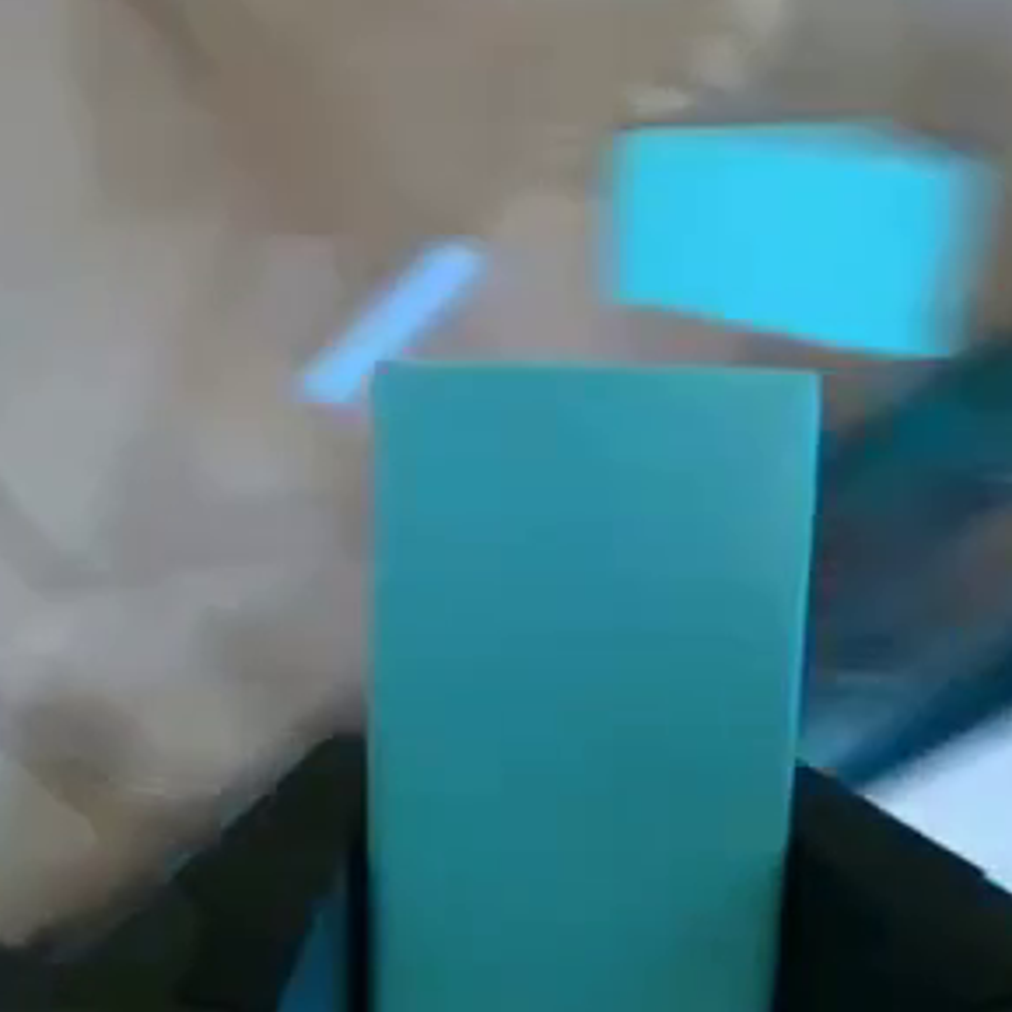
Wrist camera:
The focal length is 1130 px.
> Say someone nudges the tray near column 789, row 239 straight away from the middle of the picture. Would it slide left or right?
right
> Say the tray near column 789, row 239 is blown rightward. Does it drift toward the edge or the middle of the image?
the edge
